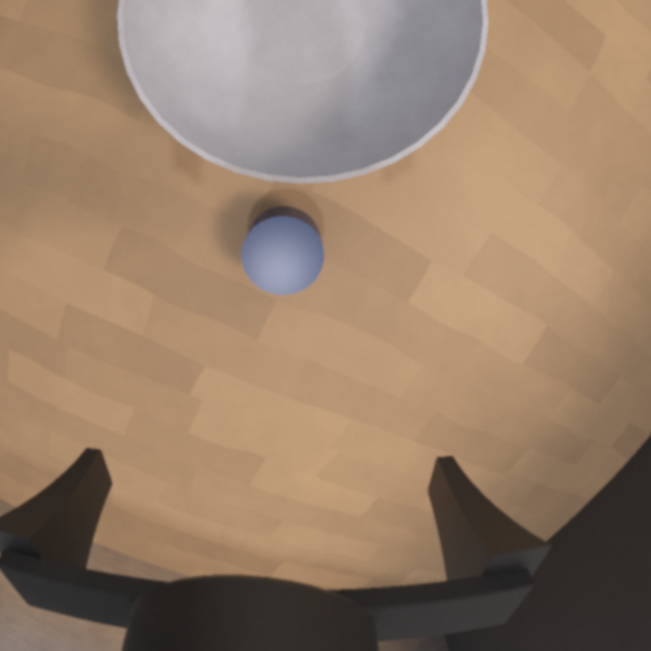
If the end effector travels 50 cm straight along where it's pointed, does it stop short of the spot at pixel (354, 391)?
No
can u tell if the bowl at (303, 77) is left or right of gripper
right
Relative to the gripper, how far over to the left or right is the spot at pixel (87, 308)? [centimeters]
left: 15.4
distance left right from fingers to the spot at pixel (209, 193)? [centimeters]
left: 4.9
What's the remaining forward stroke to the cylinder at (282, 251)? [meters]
0.156
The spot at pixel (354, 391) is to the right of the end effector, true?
Yes
